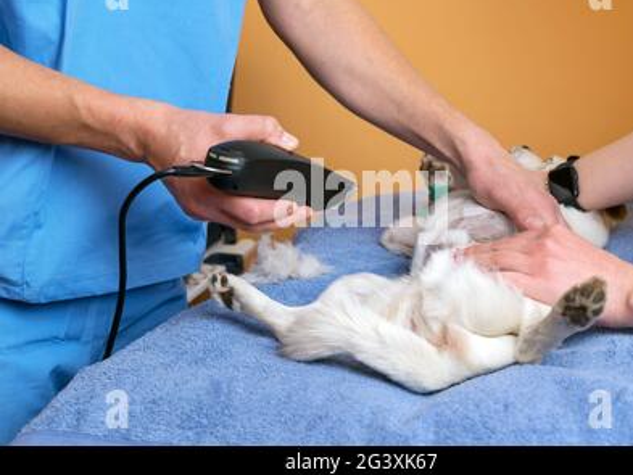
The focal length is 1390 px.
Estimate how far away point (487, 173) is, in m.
1.68
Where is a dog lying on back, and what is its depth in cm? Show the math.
Pixel: (434, 300)
Opposite edges: (215, 297), (601, 280)
Size in pixels = sqrt((601 - 215)^2 + (297 - 280)^2) = 386 px
True size: about 42.0 cm
Distance = focal length * true size / size in pixels = 1390 * 42.0 / 386 = 151.2 cm
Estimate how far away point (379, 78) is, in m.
1.77
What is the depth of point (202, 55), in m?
1.71
